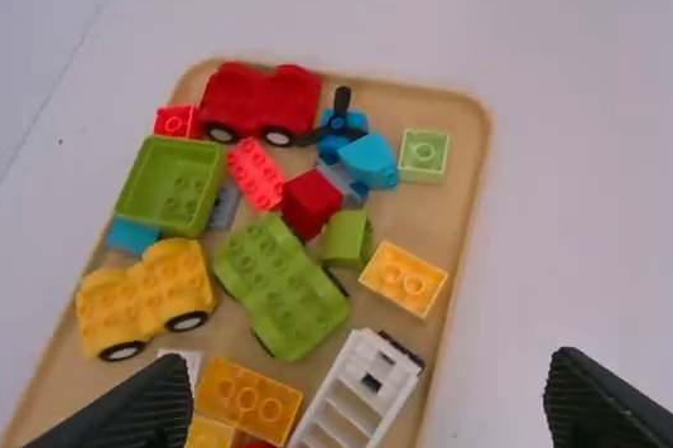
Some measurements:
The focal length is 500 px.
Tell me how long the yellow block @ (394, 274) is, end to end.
4.7 centimeters
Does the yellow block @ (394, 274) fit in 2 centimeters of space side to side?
no
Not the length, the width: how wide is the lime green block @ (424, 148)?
3.2 centimeters
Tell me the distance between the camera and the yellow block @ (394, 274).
31.4 centimeters
